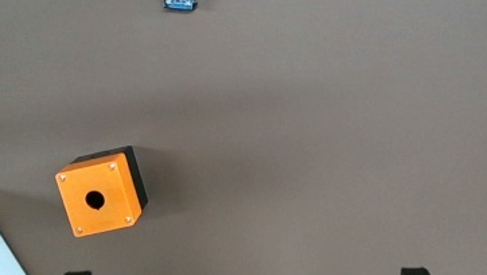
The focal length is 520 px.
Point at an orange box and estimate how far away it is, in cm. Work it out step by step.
Position in the image: (100, 186)
Opposite edges: (64, 203), (140, 180)
Apparent span = √((140 − 64)² + (203 − 180)²) = 79 px
Real span ≈ 8.7 cm
Distance = focal length × real span / apparent span = 520 × 8.7 / 79 = 57.3 cm
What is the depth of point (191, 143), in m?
0.635
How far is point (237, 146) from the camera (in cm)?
63.5
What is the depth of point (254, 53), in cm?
61.4
